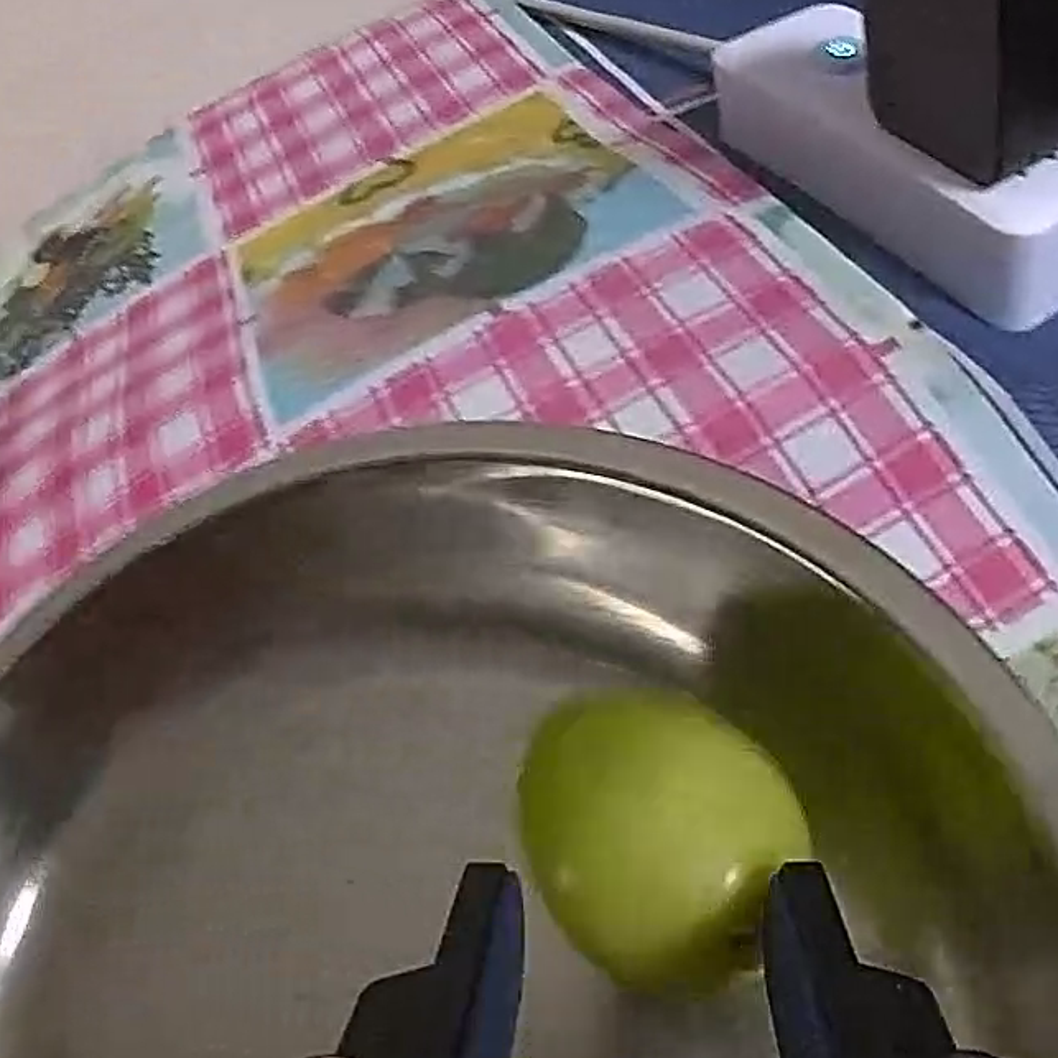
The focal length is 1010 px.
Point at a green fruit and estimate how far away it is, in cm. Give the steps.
Position in the image: (658, 828)
Endpoints: (590, 958), (711, 713)
Size in the image = √((711 - 590)² + (958 - 713)²) = 273 px
Actual size ≈ 3.8 cm
Distance = focal length · actual size / size in the image = 1010 · 3.8 / 273 = 14.1 cm
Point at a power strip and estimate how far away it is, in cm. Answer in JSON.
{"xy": [1016, 249], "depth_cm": 19.3}
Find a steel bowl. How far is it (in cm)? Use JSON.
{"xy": [211, 798], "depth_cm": 18.9}
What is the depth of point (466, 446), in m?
0.177
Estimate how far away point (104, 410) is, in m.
0.257
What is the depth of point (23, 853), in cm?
18.1
